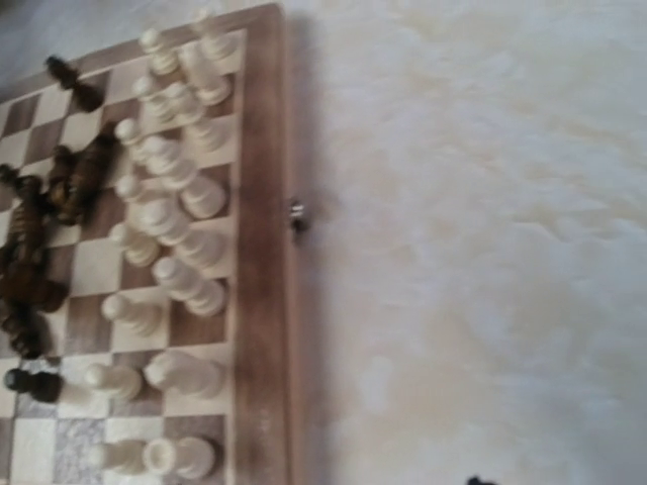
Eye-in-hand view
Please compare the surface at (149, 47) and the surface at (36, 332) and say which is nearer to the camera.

the surface at (36, 332)

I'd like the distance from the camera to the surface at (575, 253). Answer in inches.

8.7 inches

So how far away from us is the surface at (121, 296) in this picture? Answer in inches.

8.7 inches

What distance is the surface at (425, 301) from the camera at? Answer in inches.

9.1 inches

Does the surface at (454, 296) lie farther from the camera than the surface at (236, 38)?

no

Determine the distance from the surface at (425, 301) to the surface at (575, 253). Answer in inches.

2.9 inches

